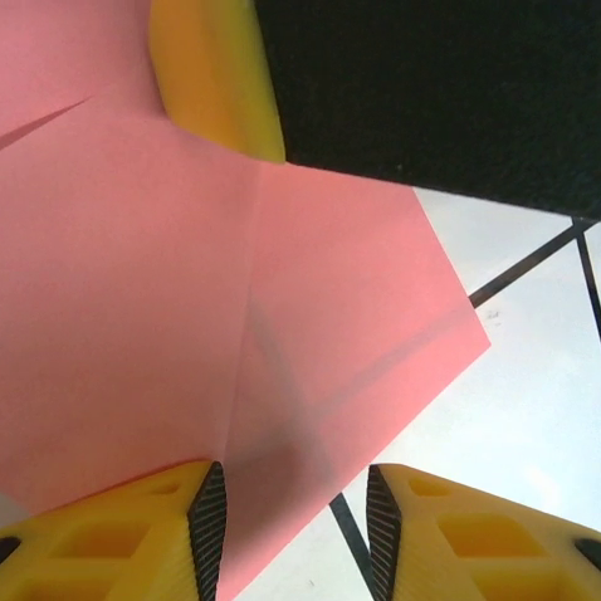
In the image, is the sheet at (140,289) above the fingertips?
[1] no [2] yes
[2]
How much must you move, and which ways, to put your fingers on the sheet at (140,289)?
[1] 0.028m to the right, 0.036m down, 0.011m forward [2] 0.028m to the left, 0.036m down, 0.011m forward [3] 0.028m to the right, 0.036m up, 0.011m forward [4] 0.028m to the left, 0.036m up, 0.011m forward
[4]
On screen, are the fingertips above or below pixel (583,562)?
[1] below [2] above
[2]
